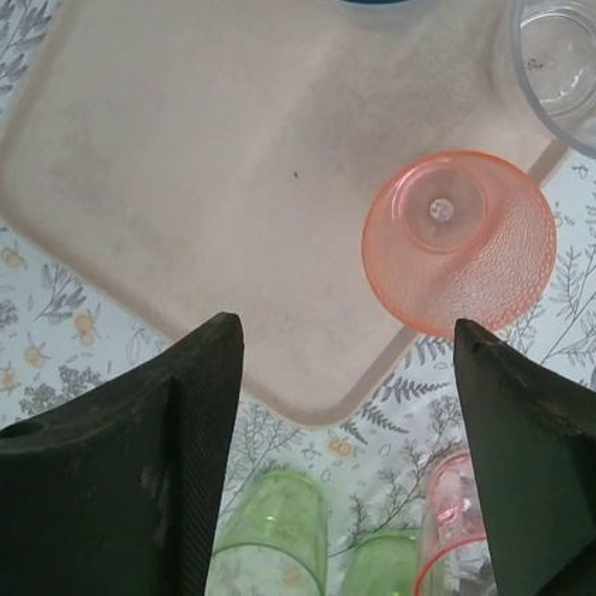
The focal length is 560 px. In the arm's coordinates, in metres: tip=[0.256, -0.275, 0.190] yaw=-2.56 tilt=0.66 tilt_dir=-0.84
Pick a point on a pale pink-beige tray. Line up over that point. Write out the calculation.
Pale pink-beige tray: pixel (213, 121)
Where the gripper would land: (371, 258)
Error right in the picture ≈ -0.097 m
Error up in the picture ≈ 0.059 m
Picture right, in the arm's axes = (cos(yaw), sin(yaw)) = (cos(-2.56), sin(-2.56)) = (-0.836, -0.549)
Picture up, in the arm's axes = (-sin(yaw), cos(yaw)) = (0.549, -0.836)
Move = error right * picture right + error up * picture up = -0.097 * (-0.836, -0.549) + 0.059 * (0.549, -0.836) = (0.113, 0.004) m
New position = tip + move = (0.256, -0.275) + (0.113, 0.004) = (0.369, -0.271) m
Length of the move = sqrt(0.113^2 + 0.004^2) = 0.113 m
Already lined up (within 0.02 m)? 0.113 >= 0.02, so no
